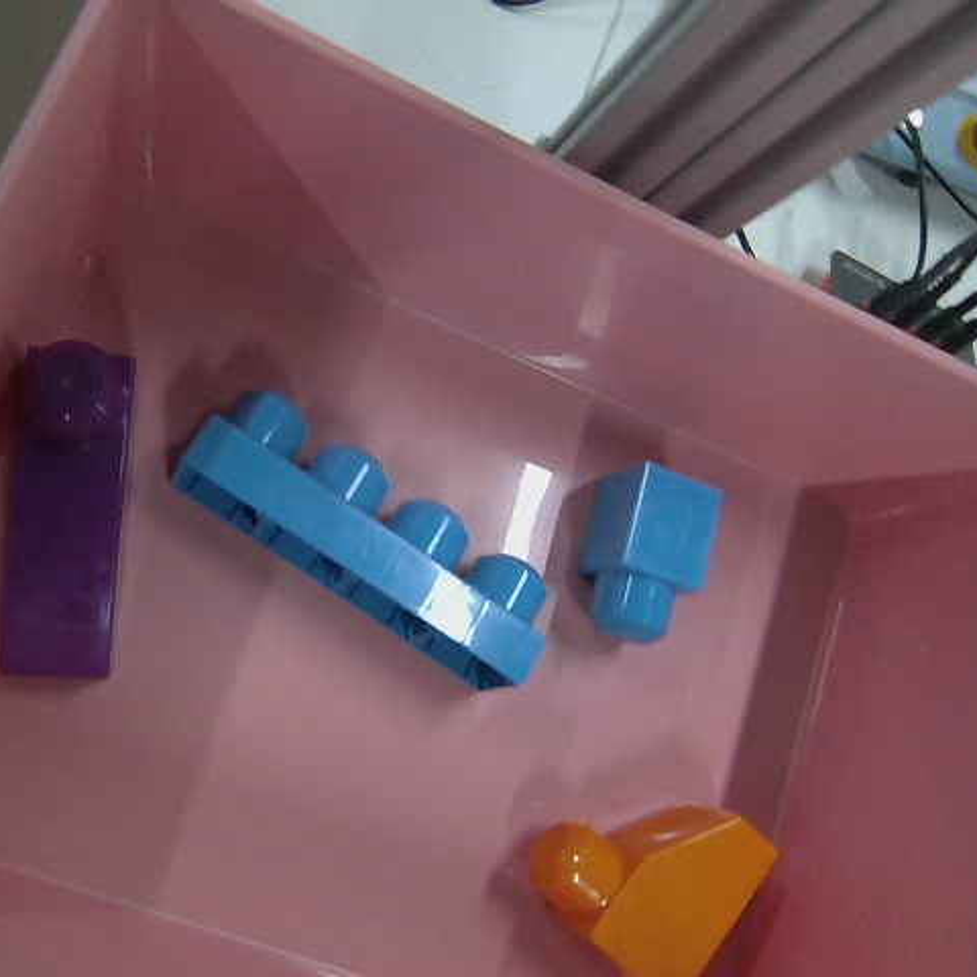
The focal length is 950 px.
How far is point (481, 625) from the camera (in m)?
0.293
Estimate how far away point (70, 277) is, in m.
0.285
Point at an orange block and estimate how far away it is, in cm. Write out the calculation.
Pixel: (656, 894)
Endpoints: (579, 824), (731, 927)
Apparent size = √((731 − 579)² + (927 − 824)²) = 184 px
True size ≈ 5.7 cm
Depth = focal length × true size / apparent size = 950 × 5.7 / 184 = 29.4 cm
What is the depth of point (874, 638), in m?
0.339
